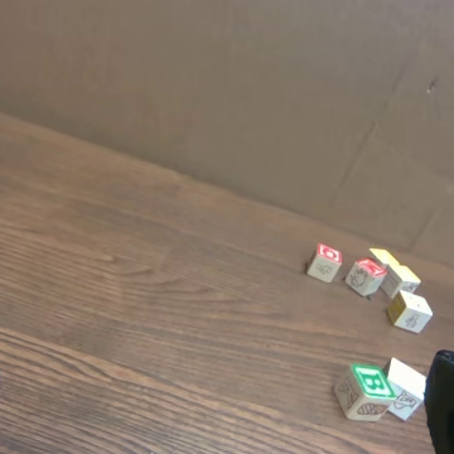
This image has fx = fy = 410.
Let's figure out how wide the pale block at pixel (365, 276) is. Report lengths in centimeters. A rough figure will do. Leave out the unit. 4
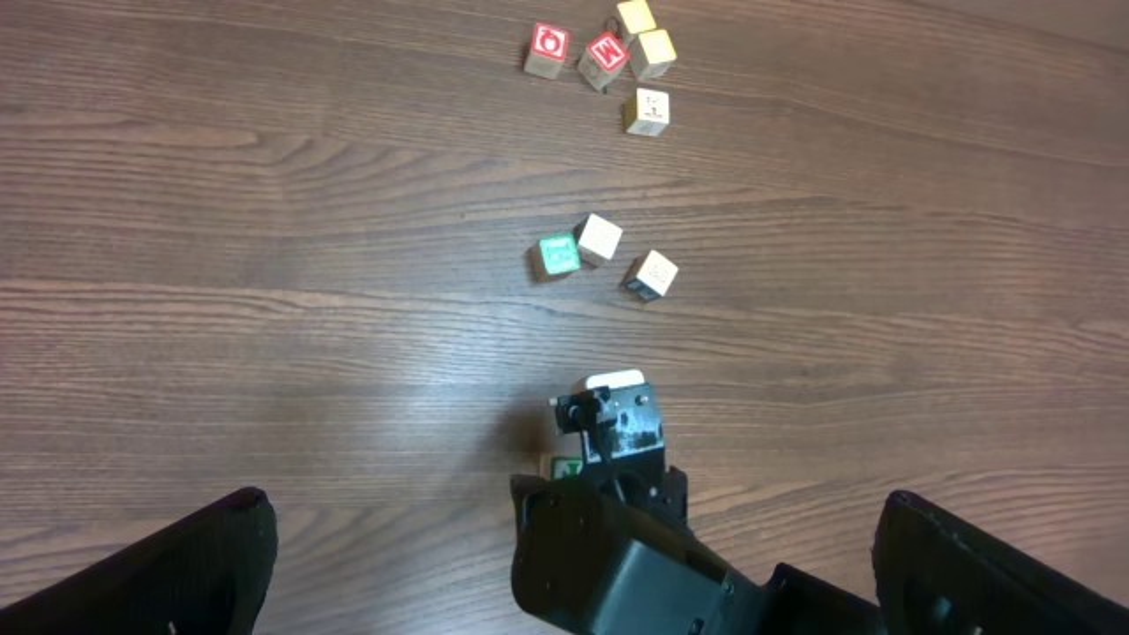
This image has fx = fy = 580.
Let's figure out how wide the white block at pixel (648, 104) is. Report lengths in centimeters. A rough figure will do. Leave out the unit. 4
